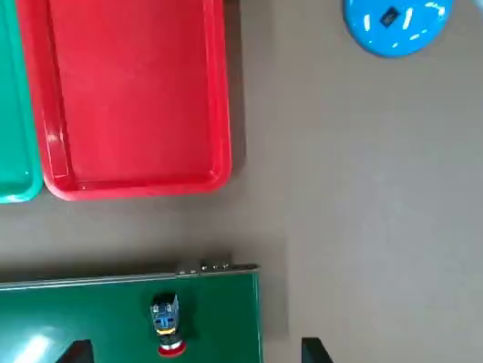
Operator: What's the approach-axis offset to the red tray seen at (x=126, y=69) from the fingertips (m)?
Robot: 0.358 metres
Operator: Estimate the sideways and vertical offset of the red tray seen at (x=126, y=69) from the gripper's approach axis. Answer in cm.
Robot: left 12.3 centimetres / up 21.8 centimetres
